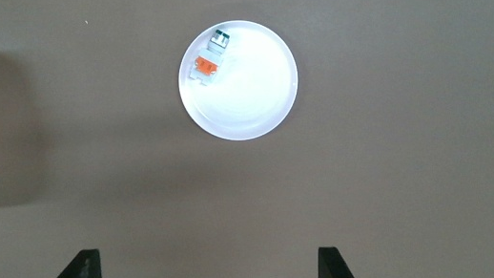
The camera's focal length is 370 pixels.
Input: Relative to where the hand is now, is the white plate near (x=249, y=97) left or right?
(A) left
(B) right
Output: B
Input: How far forward, along the gripper's axis, is the white plate from the tips of the jaws?
(A) 238 millimeters
(B) 791 millimeters
(C) 434 millimeters
Output: C
